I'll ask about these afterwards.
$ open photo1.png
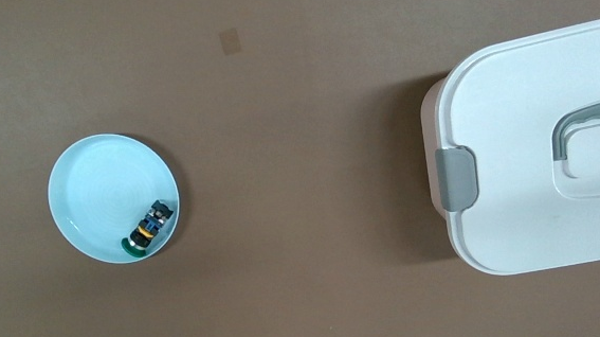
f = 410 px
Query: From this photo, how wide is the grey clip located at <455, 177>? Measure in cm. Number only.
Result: 3.6
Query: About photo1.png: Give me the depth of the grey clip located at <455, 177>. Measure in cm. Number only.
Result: 40.8
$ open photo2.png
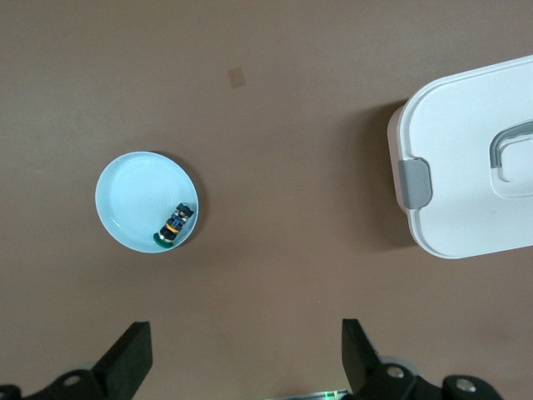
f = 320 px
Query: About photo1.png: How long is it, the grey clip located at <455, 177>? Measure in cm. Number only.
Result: 6.7
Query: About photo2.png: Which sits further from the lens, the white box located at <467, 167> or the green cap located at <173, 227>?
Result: green cap
